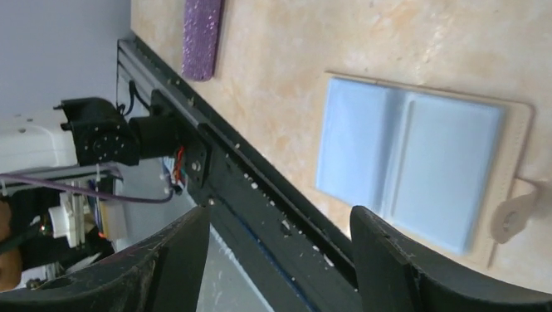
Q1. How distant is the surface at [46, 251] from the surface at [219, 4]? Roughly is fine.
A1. approx 146 cm

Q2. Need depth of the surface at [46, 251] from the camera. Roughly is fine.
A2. Maybe 145 cm.

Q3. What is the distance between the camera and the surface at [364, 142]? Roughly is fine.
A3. Somewhere near 27 cm.

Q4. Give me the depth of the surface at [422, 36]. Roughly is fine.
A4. 23 cm, roughly.

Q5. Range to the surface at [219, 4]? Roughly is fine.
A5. 40 cm.

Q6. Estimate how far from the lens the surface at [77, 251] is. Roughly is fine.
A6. Close to 143 cm.

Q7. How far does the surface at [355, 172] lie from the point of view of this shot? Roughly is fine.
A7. About 28 cm.

